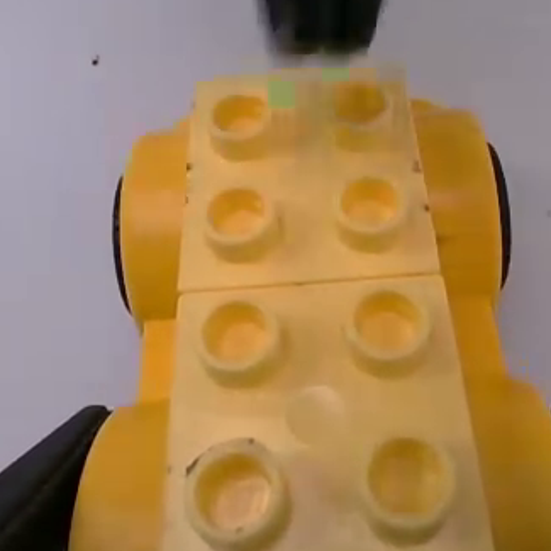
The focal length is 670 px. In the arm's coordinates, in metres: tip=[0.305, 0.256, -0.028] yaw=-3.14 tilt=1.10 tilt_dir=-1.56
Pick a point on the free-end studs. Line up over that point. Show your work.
Free-end studs: at (241, 217)
Spot straight below the gripper: (328, 441)
Gap right in the picture ≈ -0.011 m
Gap up in the picture ≈ 0.019 m
Picture right, in the arm's axes = (cos(yaw), sin(yaw)) = (cos(-3.14), sin(-3.14)) = (-1.000, -0.002)
Picture up, in the arm's axes = (-sin(yaw), cos(yaw)) = (0.002, -1.000)
Move = gap right · picture right + gap up · picture up = -0.011 · (-1.000, -0.002) + 0.019 · (0.002, -1.000) = (0.011, -0.019) m
Target = tip + move = (0.305, 0.256) + (0.011, -0.019) = (0.316, 0.237) m
Distance to move = √(0.011² + (-0.019)²) = 0.022 m
Lined up before moving (within 0.02 m)? 0.022 ≥ 0.02, so no
